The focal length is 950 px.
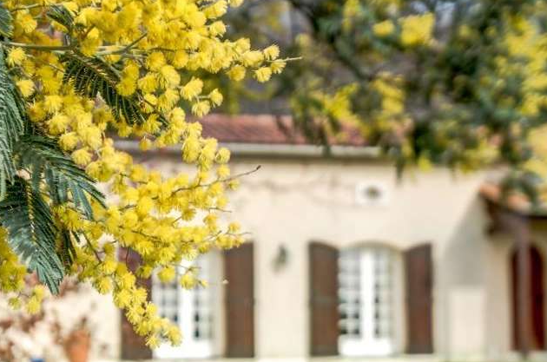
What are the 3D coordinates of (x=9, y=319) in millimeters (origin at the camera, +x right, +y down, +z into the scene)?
(-1665, 876, 5906)

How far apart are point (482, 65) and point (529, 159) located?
1.11 metres

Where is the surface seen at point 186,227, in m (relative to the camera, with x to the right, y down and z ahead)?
(-0.21, 0.11, 2.26)

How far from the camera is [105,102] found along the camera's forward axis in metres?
2.17

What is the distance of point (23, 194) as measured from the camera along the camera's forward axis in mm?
2007

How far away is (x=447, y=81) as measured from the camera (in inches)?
243

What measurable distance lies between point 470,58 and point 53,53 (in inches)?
167

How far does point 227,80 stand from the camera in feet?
19.4

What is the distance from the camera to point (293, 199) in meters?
14.8

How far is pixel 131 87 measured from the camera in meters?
2.13

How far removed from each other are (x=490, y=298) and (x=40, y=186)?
47.3ft

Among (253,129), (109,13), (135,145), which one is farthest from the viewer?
(253,129)

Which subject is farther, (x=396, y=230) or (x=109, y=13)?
(x=396, y=230)

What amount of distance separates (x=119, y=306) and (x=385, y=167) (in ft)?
43.6

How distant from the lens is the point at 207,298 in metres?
14.3

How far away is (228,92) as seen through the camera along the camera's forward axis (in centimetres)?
595

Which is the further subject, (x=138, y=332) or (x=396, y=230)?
(x=396, y=230)

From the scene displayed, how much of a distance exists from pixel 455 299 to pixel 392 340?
121cm

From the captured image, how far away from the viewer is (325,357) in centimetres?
1450

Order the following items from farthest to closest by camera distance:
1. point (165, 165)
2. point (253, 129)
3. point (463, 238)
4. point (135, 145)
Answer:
point (463, 238) > point (253, 129) > point (165, 165) > point (135, 145)

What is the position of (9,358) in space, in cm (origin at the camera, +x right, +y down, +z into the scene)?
(-169, 113, 596)

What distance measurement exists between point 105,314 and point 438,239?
5.95 m

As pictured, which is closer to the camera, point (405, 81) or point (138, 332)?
point (138, 332)
